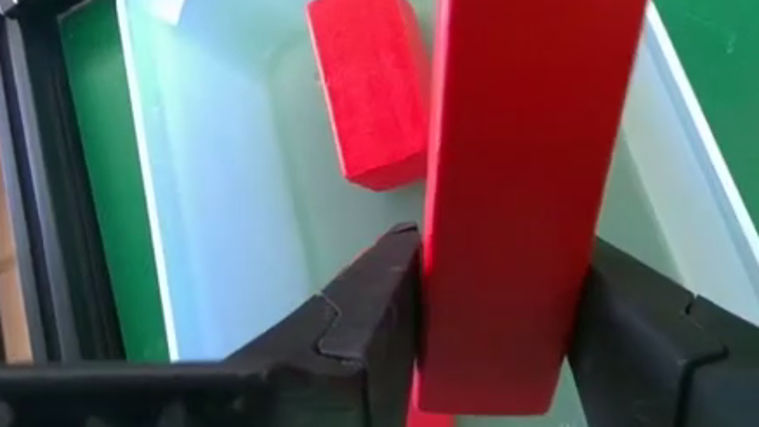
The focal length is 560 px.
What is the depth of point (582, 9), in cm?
6.7
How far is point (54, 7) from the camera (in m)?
0.253
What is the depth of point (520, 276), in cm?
8.4
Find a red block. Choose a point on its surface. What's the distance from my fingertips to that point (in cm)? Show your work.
Where the fingertips would meet: at (489, 247), depth ≈ 11.0 cm
Red block: at (539, 16), depth ≈ 6.8 cm
Forward = object depth - fingertip depth = 6.8 - 11.0 = -4.2 cm
Right of the fingertips ≈ 0.2 cm
Down from the fingertips ≈ -3.5 cm
Straight-line distance = sqrt(forward^2 + right^2 + down^2) = sqrt((-4.2)^2 + 0.2^2 + (-3.5)^2) = 5.5 cm
